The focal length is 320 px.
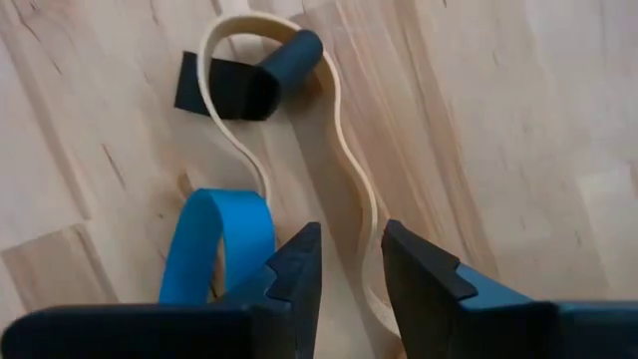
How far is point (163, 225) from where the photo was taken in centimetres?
12.5

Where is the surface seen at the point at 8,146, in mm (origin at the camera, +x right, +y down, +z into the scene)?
(-125, -13, 127)

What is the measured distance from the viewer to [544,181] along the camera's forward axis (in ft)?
0.37

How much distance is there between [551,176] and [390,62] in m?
0.07

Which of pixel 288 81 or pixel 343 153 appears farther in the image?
pixel 343 153

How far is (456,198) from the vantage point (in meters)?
0.12

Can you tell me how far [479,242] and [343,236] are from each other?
1.94 inches

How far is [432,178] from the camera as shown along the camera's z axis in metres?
0.12

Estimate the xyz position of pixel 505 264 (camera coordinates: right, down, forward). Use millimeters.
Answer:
(66, 31, 117)

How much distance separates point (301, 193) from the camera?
12.0 cm

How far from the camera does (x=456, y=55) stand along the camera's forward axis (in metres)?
0.11

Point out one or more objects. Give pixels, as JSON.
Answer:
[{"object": "tan band", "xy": [369, 189]}]

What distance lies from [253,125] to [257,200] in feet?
0.10

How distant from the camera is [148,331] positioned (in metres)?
0.04

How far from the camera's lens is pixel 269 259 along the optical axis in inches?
2.95

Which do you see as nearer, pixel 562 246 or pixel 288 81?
pixel 288 81

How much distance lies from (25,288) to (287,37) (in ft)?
0.48

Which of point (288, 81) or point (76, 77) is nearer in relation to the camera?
point (288, 81)
